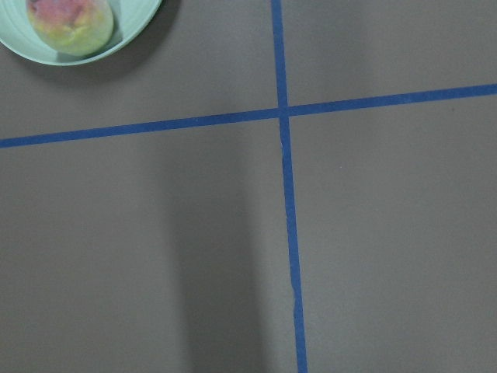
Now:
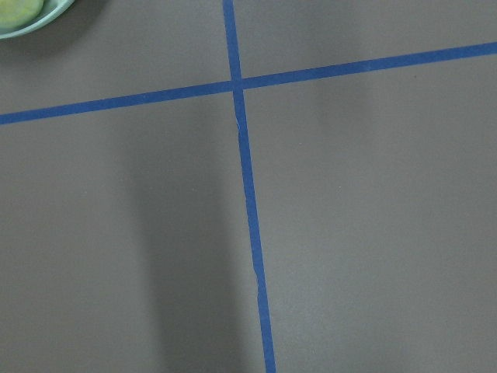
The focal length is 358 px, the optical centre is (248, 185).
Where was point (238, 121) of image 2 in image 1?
[282, 145]
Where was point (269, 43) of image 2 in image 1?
[314, 76]
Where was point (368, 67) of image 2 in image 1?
[407, 100]
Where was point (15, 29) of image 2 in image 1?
[84, 57]
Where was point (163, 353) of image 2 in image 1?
[201, 360]
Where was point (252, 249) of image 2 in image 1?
[291, 265]
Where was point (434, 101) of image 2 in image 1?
[469, 133]
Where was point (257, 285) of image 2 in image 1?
[294, 300]
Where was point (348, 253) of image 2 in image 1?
[382, 274]
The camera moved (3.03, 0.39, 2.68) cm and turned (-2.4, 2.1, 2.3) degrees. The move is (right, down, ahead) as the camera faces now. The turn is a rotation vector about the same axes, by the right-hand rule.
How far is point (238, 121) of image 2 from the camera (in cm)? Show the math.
Match in image 1: (282, 145)
Lens distortion: small
Corrected for the turn = (282, 145) rotated by (2.4, -2.1, -2.3) degrees = (267, 129)
Parallax in x = 267 - 238 = 29 px
Pixels from centre = 267 - 248 = 19 px
Depth = (focal length * move right - pixels from centre * move ahead) / parallax = (358 * 3.03 - 19 * 2.68) / 29 = (1084.74 - 50.92) / 29 = 1033.82 / 29 = 35.6 cm
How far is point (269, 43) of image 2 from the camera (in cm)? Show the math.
Match in image 1: (314, 76)
Lens distortion: small
Corrected for the turn = (314, 76) rotated by (2.4, -2.1, -2.3) degrees = (297, 58)
Parallax in x = 297 - 269 = 28 px
Pixels from centre = 297 - 248 = 49 px
Depth = (focal length * move right - pixels from centre * move ahead) / parallax = (358 * 3.03 - 49 * 2.68) / 28 = (1084.74 - 131.32) / 28 = 953.42 / 28 = 34.1 cm
